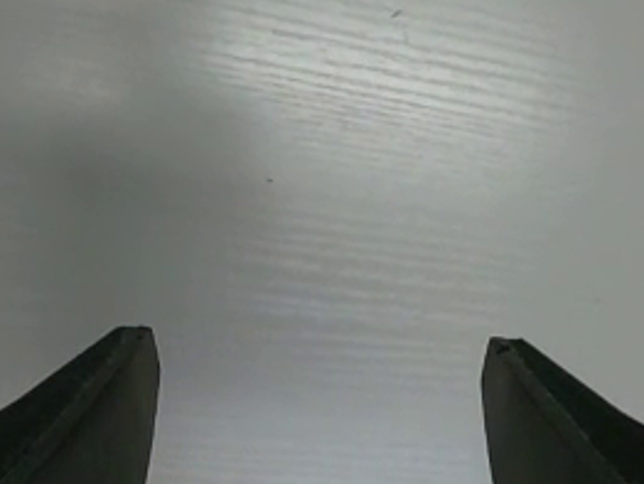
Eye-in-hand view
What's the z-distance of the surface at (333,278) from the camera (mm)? approx. 308 millimeters
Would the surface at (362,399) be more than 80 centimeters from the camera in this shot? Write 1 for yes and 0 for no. 0
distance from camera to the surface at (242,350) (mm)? approx. 308 millimeters
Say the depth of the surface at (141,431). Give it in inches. approx. 5.5 inches
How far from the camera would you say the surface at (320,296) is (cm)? approx. 30.9 centimeters
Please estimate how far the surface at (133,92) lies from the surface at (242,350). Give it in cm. approx. 8.7 centimeters
